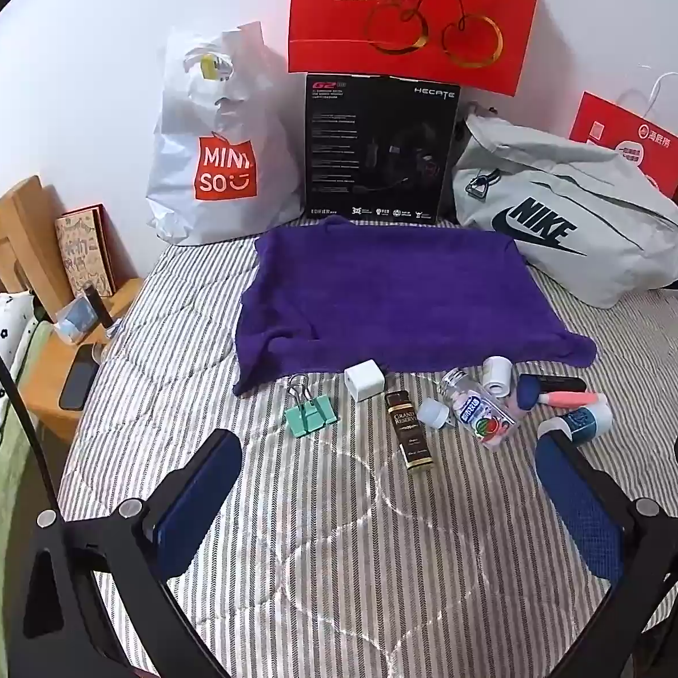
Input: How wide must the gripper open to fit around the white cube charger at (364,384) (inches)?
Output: It measures about 1.4 in.
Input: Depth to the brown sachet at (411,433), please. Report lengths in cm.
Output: Roughly 29.4 cm from the viewpoint.
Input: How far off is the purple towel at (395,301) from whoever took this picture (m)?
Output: Close to 0.411 m.
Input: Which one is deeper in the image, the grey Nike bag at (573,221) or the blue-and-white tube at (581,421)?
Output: The grey Nike bag.
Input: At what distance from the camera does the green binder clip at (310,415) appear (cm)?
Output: Roughly 29.4 cm.
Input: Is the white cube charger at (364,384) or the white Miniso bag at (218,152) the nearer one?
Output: The white cube charger is closer.
